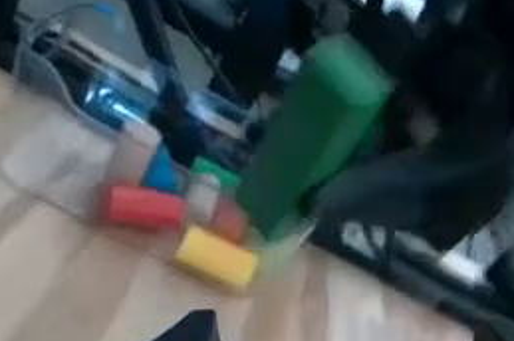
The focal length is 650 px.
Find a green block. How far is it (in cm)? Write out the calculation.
Position in the image: (320, 123)
Edges: (273, 117), (347, 159)
Size in the image = √((347 - 273)² + (159 - 117)²) = 85 px
Physical size ≈ 2.6 cm
Distance = focal length × physical size / size in the image = 650 × 2.6 / 85 = 19.9 cm
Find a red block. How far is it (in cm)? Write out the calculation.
Position in the image: (139, 207)
Edges: (106, 202), (183, 213)
Size in the image = √((183 - 106)² + (213 - 202)²) = 78 px
Physical size ≈ 5.9 cm
Distance = focal length × physical size / size in the image = 650 × 5.9 / 78 = 49.2 cm
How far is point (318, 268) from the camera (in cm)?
63.7
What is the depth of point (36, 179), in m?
0.502
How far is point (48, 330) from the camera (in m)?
0.390
